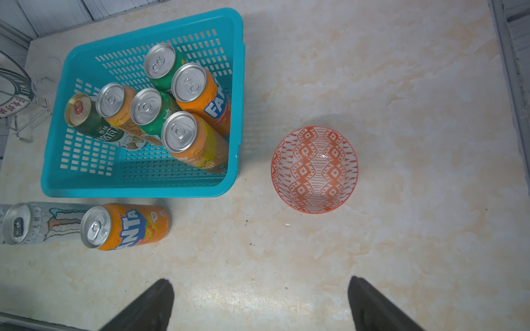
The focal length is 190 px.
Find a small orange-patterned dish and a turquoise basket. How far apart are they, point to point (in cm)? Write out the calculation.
Small orange-patterned dish: pixel (313, 167), depth ≈ 29.7 cm
Turquoise basket: pixel (89, 169), depth ≈ 35.3 cm
Gap in the image plane ≈ 41.3 cm
Depth gap = 35.3 - 29.7 = 5.6 cm
Distance = √(gap in the image plane² + depth gap²) = √(41.3² + 5.6²) = 41.7 cm
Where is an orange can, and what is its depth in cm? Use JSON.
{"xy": [116, 225], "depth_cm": 25.6}
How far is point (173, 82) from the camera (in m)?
0.26
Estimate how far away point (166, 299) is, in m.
0.08
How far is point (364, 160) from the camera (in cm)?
29.0
